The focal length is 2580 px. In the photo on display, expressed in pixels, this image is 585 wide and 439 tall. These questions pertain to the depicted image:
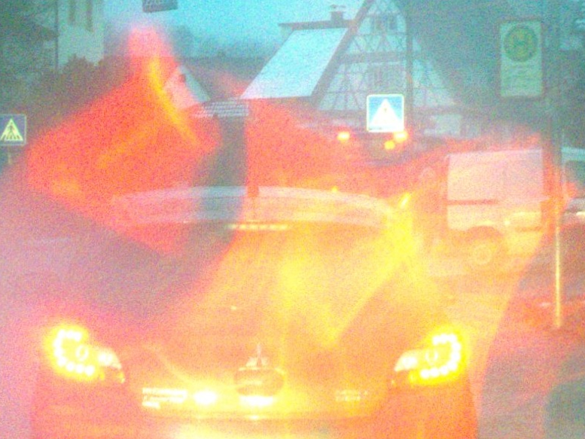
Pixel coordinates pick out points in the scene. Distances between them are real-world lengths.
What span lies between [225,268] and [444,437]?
923 mm

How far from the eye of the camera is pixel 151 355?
8.64 m

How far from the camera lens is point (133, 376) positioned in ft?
28.5

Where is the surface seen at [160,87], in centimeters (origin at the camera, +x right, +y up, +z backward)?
(-368, 365, -7206)

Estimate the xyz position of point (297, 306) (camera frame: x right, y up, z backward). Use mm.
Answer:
(18, -288, -8634)

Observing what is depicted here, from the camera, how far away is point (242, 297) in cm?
866

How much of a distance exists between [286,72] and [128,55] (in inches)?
760

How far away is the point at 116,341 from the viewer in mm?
8709

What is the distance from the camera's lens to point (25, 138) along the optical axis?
62.3 metres

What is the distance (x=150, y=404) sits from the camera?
8.66 meters

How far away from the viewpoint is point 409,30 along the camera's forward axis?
174ft

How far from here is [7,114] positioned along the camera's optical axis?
6223 cm

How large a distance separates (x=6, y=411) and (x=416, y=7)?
44.9 meters

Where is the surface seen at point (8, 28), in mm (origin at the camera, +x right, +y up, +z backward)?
(-6845, 4581, -62074)

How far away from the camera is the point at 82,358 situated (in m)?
8.73
